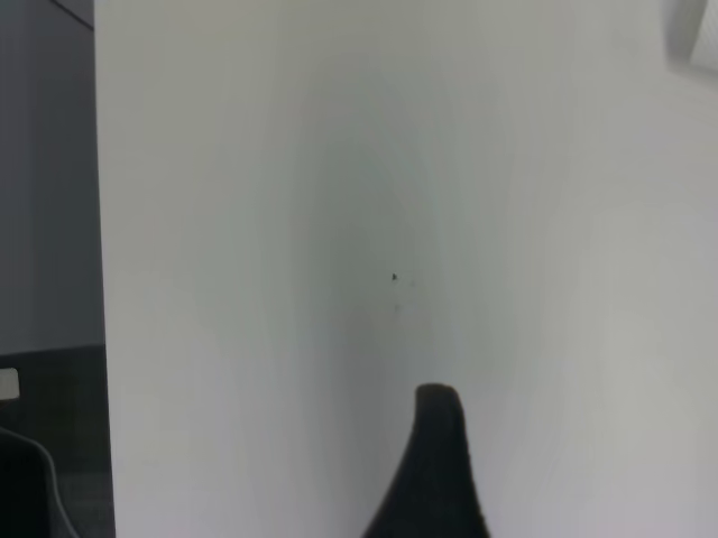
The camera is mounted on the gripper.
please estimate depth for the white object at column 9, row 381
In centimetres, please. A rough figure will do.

135 cm

